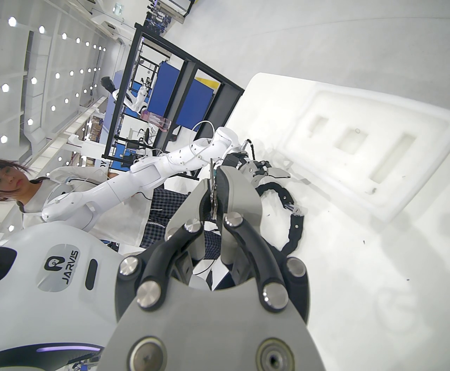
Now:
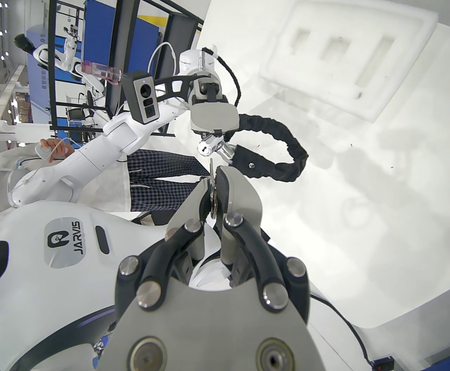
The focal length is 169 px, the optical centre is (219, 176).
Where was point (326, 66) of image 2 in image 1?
[341, 155]
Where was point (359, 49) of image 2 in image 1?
[376, 143]
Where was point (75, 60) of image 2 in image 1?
[143, 104]
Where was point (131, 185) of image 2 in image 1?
[148, 222]
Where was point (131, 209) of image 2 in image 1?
[141, 245]
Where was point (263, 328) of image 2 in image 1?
on the gripper
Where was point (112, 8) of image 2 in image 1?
[178, 70]
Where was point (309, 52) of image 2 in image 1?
[326, 138]
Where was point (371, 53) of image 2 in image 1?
[389, 150]
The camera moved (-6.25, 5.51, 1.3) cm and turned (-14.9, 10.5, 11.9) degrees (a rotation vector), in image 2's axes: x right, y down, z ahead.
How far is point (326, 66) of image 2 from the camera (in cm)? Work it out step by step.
Match in image 1: (341, 155)
Lens distortion: too large to triangulate
Depth: about 35.5 cm
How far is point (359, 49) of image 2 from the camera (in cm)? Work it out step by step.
Match in image 1: (376, 143)
Lens distortion: too large to triangulate
Depth: about 30.9 cm
